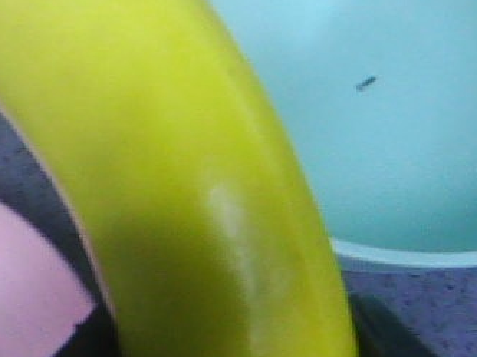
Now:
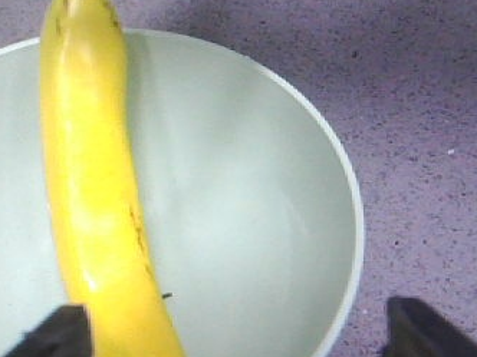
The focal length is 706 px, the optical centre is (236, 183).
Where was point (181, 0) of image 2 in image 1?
out of view
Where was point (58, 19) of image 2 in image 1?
out of view
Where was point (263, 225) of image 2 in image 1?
out of view
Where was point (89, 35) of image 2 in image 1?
out of view
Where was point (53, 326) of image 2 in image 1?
on the gripper
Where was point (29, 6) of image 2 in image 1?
out of view
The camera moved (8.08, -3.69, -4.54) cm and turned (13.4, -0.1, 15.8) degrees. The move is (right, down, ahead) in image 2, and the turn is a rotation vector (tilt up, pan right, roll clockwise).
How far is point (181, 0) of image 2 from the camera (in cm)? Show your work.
Same point in image 1: out of view, so can't triangulate
Depth by eye ≈ 47.4 cm
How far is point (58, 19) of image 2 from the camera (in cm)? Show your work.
Same point in image 1: out of view, so can't triangulate
Depth by eye ≈ 29.2 cm
